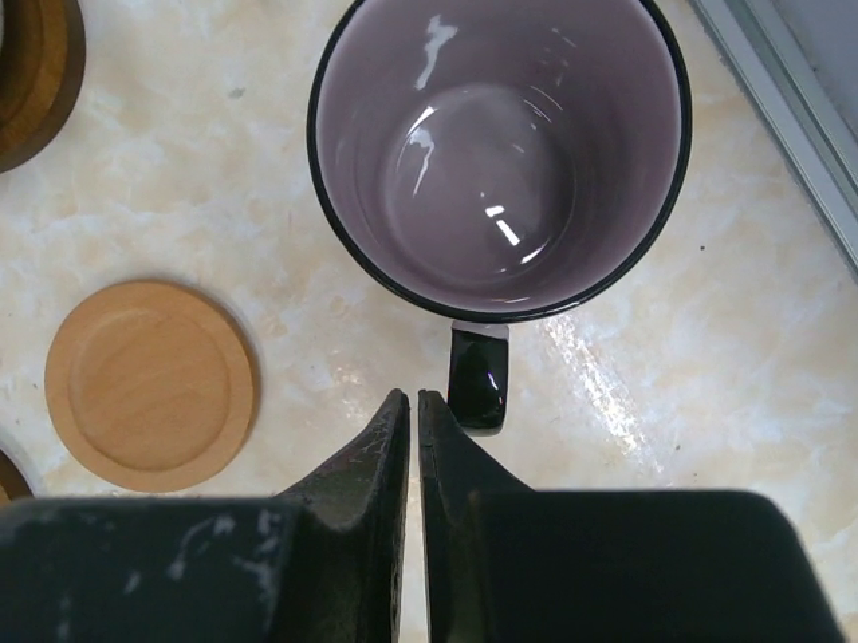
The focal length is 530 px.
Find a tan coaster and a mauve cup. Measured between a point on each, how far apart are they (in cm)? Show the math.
Tan coaster: pixel (150, 382), depth ≈ 21.8 cm
Mauve cup: pixel (499, 144), depth ≈ 19.5 cm
Offset in the image plane ≈ 16.9 cm
Depth offset = 21.8 - 19.5 = 2.3 cm
Total distance = √(offset in the image plane² + depth offset²) = √(16.9² + 2.3²) = 17.1 cm
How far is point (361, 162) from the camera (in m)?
0.16
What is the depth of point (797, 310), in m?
0.21
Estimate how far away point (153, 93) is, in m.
0.21
